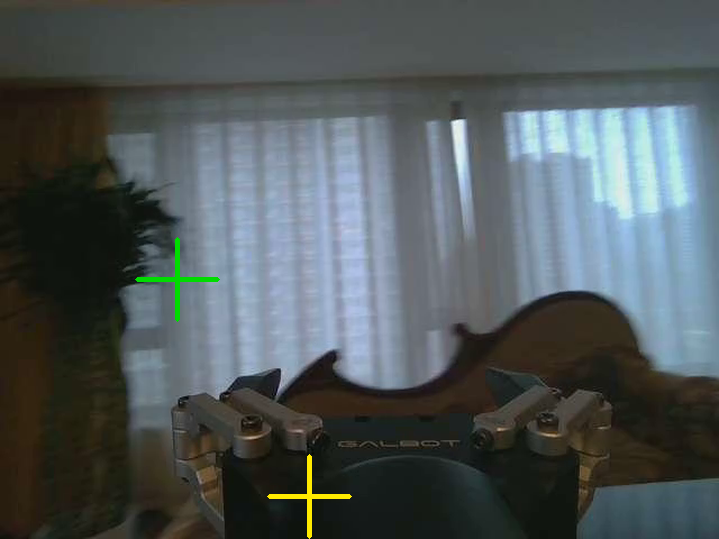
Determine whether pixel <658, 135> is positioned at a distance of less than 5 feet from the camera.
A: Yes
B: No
B
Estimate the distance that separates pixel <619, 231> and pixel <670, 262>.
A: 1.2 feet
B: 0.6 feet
A
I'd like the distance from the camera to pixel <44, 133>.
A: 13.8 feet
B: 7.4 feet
B
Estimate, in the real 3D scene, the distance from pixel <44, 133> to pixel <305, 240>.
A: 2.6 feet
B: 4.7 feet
B
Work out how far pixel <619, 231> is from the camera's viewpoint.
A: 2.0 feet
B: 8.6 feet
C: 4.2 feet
B
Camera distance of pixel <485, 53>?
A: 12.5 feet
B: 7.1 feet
B
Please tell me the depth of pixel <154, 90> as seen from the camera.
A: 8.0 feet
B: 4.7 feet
A
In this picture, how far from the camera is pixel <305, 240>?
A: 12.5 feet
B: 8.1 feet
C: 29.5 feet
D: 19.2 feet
B
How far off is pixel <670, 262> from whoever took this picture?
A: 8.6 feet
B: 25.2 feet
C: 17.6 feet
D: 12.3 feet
A
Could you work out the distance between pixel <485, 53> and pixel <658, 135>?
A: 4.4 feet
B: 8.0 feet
A
